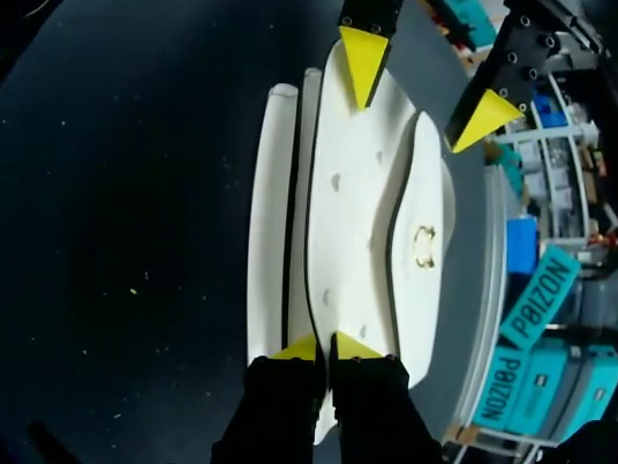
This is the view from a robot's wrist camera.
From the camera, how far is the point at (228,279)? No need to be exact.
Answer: 12 cm
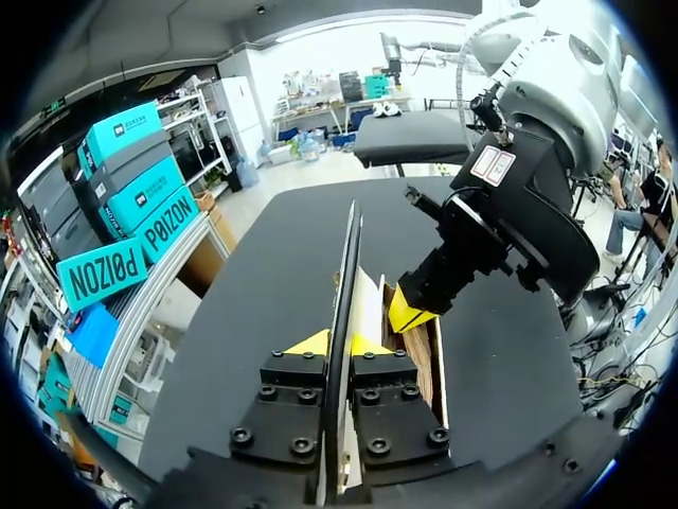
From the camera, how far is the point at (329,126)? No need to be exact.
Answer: 417 cm
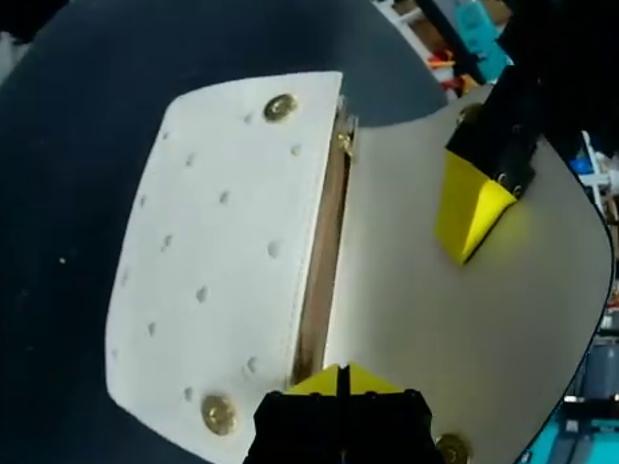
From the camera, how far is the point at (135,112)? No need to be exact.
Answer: 19 cm
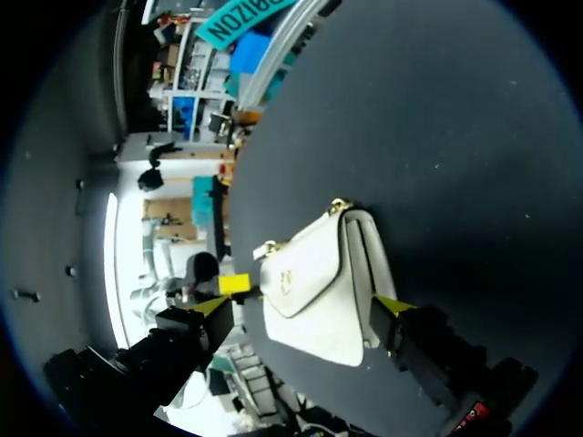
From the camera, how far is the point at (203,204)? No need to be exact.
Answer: 132 cm
